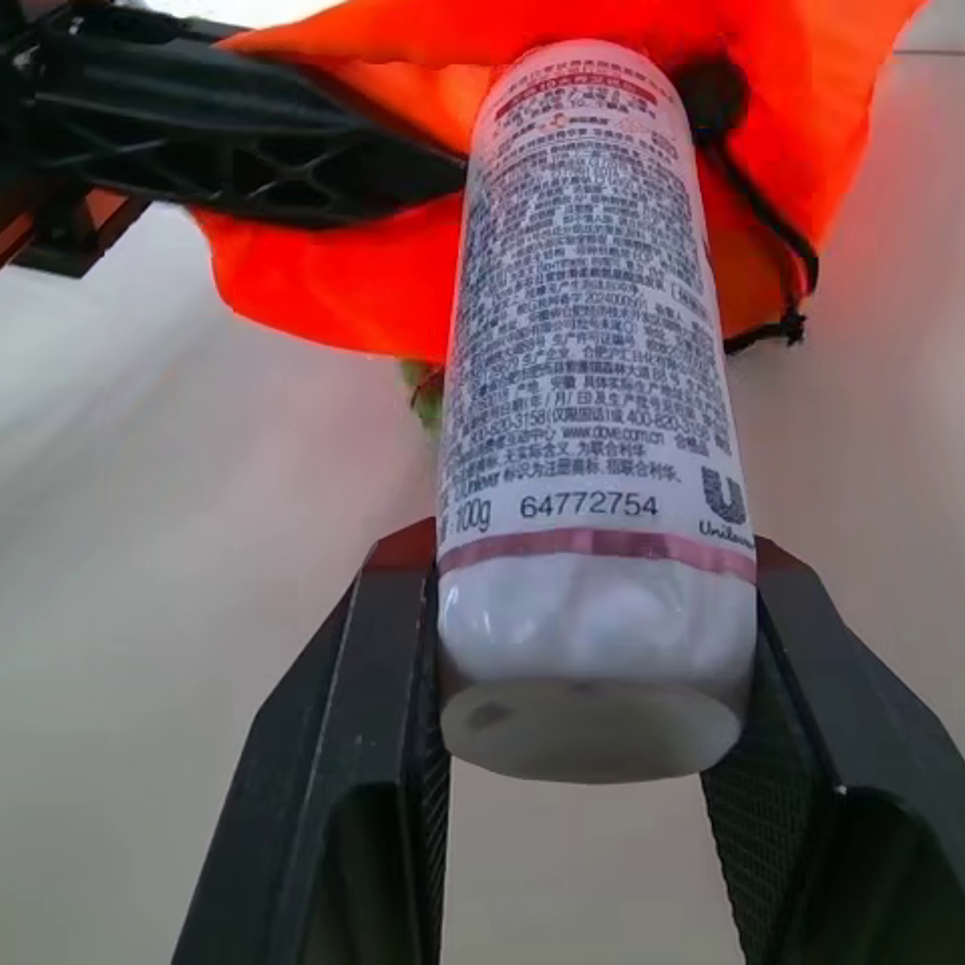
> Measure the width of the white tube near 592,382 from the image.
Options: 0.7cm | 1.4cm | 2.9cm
2.9cm
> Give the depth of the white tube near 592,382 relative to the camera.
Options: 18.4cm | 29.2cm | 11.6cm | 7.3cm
7.3cm
